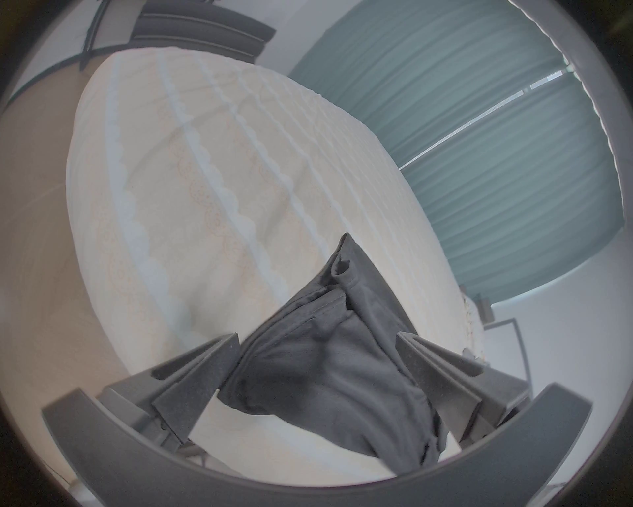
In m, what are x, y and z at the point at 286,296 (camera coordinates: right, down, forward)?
(-0.026, 0.037, 0.144)

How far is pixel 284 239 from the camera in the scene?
16.5 centimetres

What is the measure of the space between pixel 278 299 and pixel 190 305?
0.07 meters

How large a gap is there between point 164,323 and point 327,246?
0.17 m

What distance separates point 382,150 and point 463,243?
3.856 feet

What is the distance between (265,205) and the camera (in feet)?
0.53

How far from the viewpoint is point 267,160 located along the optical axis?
0.616 feet

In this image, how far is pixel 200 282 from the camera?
3.97 inches

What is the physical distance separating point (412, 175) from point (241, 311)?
1.69 m

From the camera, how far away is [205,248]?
4.37 inches

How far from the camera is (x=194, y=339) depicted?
0.280ft

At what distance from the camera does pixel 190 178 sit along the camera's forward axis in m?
0.12

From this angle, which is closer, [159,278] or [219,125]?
[159,278]

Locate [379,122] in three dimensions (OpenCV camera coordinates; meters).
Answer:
(0.574, -1.183, 1.267)

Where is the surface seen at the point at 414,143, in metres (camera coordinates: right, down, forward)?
(0.854, -0.951, 1.200)

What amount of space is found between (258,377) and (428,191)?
1.72 m

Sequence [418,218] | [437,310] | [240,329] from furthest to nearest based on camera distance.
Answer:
[418,218]
[437,310]
[240,329]

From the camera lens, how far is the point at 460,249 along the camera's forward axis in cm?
134.0

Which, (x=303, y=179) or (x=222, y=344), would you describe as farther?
(x=303, y=179)

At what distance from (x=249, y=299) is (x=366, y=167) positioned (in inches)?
19.67

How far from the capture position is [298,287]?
15.6 centimetres

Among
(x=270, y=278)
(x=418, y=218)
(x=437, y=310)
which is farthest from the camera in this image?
(x=418, y=218)

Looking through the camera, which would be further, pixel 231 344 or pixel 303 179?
pixel 303 179
